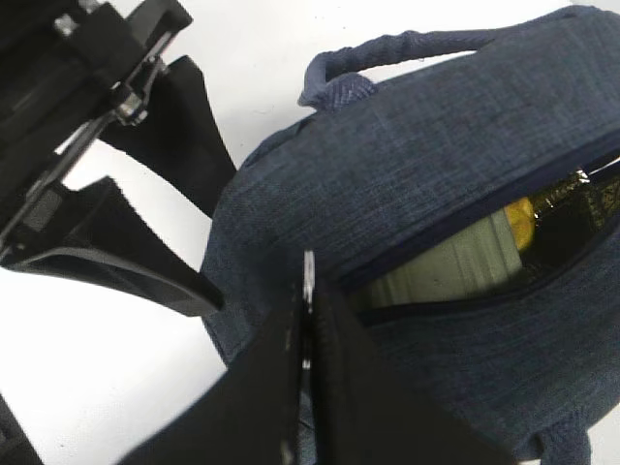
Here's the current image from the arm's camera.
> Can you tell how far pixel (443, 262) is from the camera?
0.153 m
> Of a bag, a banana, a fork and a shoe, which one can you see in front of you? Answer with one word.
Bag
> Can you measure pixel (184, 396) to the lunch box near (456, 263)?
0.217 m
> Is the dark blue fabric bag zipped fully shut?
No, the bag's top is open.
> Can you tell how far pixel (257, 150) is from the camera?
0.168 m
> I want to know how far the lunch box near (456, 263) is from the camera.
0.153 m
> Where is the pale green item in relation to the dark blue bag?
The pale green item is inside the dark blue bag.
